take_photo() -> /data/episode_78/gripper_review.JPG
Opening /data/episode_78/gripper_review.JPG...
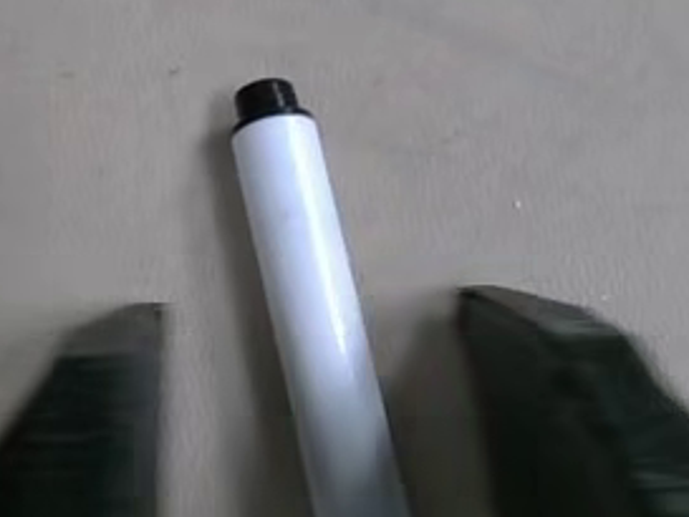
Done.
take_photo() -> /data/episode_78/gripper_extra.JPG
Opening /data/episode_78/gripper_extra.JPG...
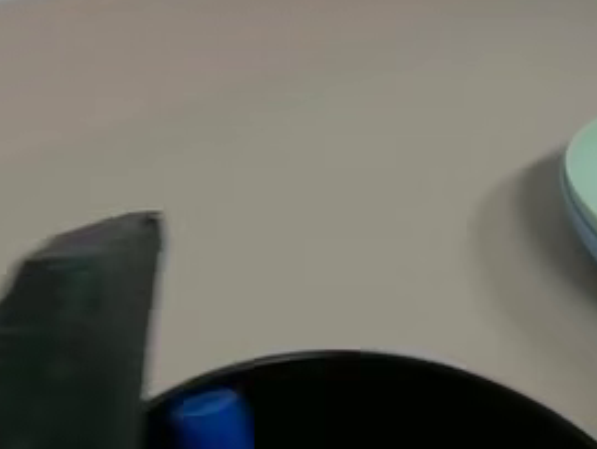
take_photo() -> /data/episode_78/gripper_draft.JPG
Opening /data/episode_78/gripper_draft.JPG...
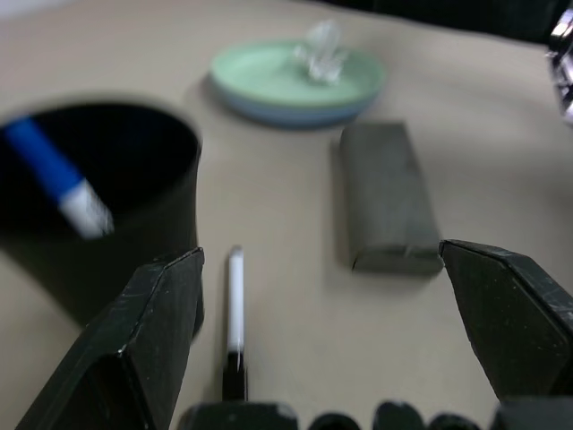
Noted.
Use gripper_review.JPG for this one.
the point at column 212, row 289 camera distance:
0.11 m
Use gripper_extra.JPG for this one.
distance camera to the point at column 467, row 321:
0.32 m
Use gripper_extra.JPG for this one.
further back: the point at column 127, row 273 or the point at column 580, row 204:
The point at column 580, row 204
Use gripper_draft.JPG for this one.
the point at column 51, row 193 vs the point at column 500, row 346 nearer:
The point at column 500, row 346
